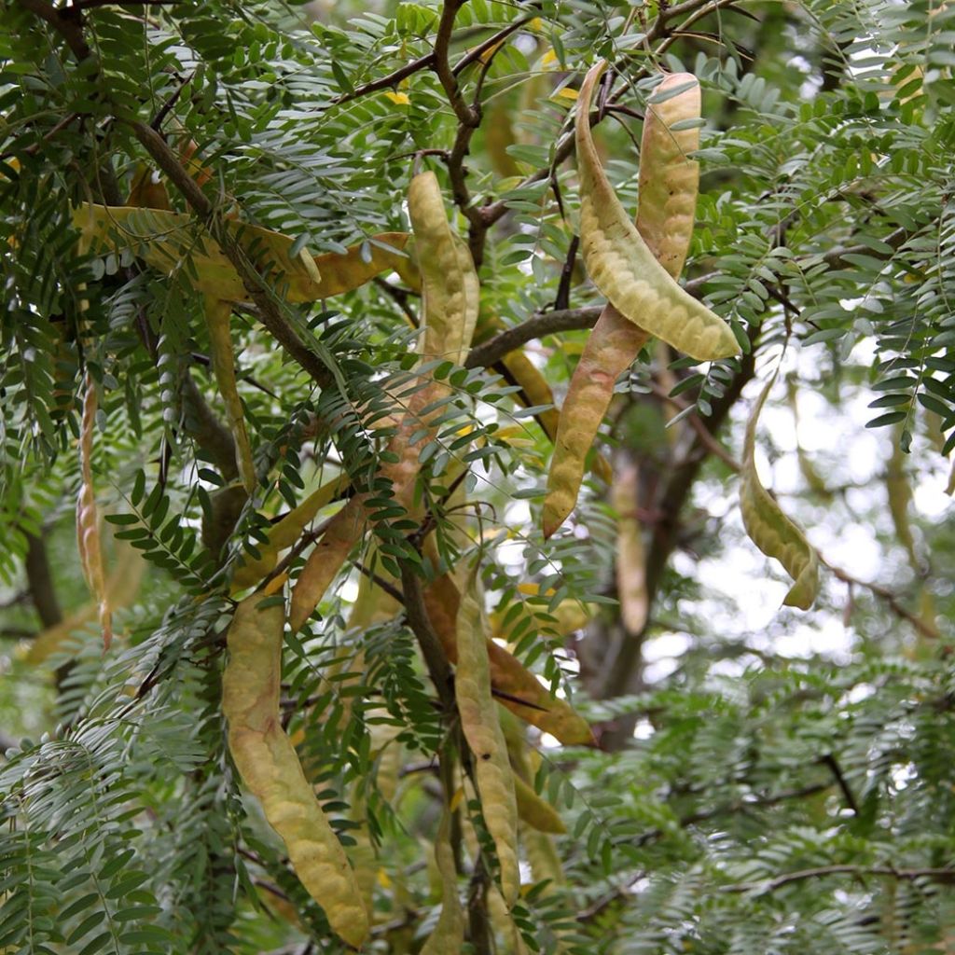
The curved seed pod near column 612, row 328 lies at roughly 21.9 inches from the camera.
